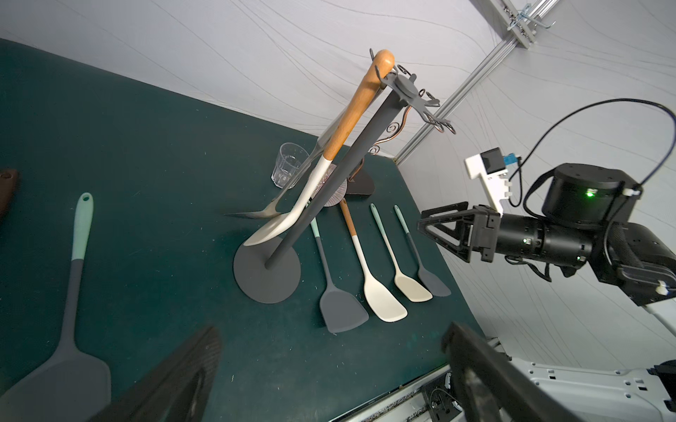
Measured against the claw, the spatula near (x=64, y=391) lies left.
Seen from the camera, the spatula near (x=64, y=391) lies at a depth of 27.1 centimetres.
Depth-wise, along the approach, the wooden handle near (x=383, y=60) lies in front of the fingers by 18.0 centimetres.
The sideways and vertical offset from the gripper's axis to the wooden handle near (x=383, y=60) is 4.4 centimetres to the right and 9.9 centimetres up.
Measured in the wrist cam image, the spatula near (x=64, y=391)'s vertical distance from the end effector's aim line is 21.5 centimetres down.
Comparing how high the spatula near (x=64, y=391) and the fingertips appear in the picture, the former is lower.
